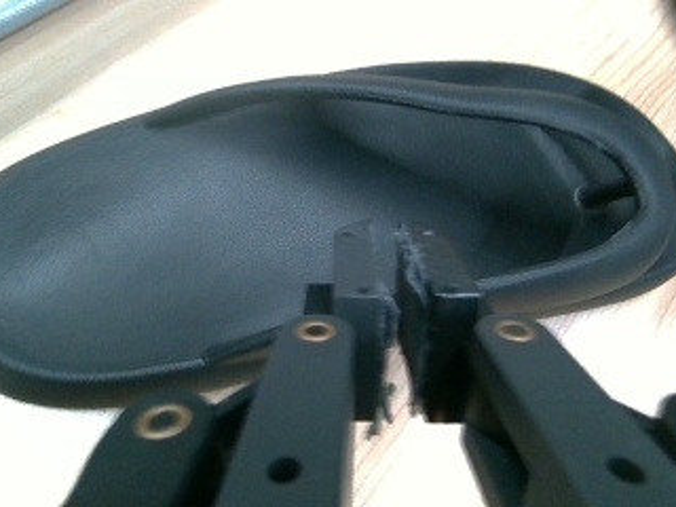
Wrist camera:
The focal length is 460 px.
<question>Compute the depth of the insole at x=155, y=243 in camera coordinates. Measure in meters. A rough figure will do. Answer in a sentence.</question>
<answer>From where the picture was taken, the insole at x=155, y=243 is about 0.16 m away.</answer>
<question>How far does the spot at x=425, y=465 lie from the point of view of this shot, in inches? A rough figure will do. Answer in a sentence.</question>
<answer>Measured from the camera, the spot at x=425, y=465 is 6 in away.</answer>
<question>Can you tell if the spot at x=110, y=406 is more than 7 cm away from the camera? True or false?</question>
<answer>True</answer>
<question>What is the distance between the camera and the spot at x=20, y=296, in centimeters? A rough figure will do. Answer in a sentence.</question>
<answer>The spot at x=20, y=296 has a depth from the camera of 14 cm.</answer>
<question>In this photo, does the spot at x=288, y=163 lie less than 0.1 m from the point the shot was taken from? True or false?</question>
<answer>False</answer>
